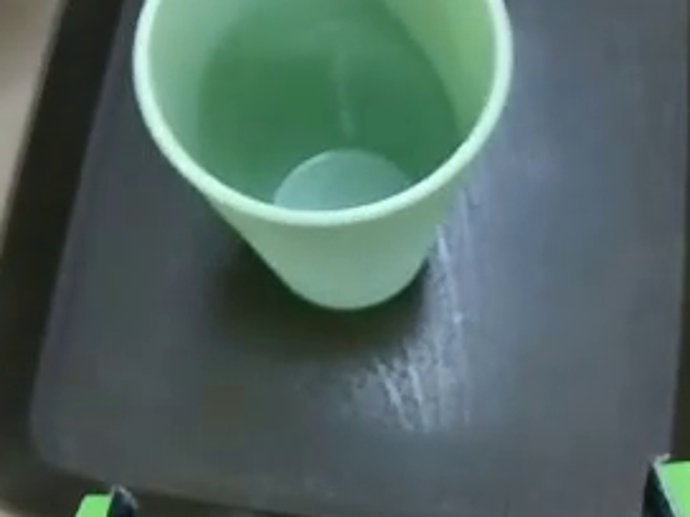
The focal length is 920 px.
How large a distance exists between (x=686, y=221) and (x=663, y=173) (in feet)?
0.073

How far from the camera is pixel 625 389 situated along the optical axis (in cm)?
34.4

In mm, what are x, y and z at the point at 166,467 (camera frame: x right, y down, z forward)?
(-68, 81, 344)

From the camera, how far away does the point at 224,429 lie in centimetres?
34.7

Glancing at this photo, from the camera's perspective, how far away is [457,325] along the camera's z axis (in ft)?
1.154

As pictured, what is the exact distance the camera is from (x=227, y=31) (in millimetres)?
250

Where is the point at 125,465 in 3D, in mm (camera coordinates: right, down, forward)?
(-84, 81, 345)

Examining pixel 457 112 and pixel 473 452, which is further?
pixel 473 452

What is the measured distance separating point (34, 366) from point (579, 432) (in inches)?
8.41

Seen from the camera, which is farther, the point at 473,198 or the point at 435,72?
the point at 473,198

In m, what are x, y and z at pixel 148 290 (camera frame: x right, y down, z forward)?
(-0.078, 0.013, 0.360)

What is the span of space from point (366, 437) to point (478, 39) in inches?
6.73

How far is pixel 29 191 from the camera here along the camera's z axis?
350 mm

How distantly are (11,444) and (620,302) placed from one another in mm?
245

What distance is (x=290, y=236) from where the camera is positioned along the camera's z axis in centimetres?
21.2

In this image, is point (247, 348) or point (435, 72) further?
point (247, 348)

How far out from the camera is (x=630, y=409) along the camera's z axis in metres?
0.342

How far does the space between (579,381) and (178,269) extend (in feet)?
0.533

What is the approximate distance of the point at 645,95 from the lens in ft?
1.222

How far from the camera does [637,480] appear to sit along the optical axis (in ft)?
1.104

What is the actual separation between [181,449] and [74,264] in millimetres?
87
